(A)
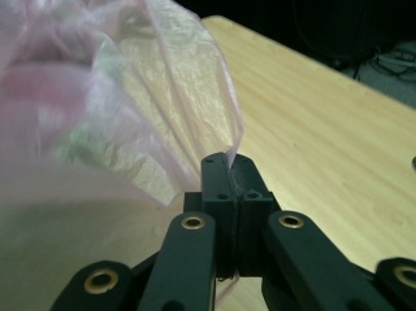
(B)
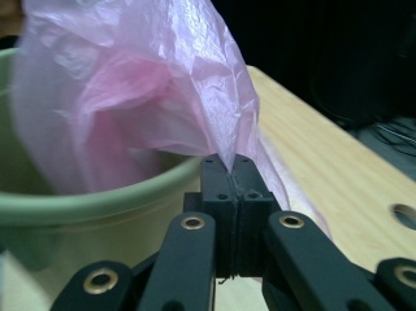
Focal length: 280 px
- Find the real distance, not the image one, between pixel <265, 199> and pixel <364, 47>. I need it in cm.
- 170.2 centimetres
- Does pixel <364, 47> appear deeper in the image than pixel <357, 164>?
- yes
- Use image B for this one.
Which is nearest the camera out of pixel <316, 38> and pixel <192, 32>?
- pixel <192, 32>
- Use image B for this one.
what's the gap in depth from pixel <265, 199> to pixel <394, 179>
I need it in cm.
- 40.5 centimetres
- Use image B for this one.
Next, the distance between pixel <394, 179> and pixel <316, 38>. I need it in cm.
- 129.2 centimetres
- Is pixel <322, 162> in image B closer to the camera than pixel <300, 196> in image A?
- no
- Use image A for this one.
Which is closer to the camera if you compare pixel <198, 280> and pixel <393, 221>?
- pixel <198, 280>
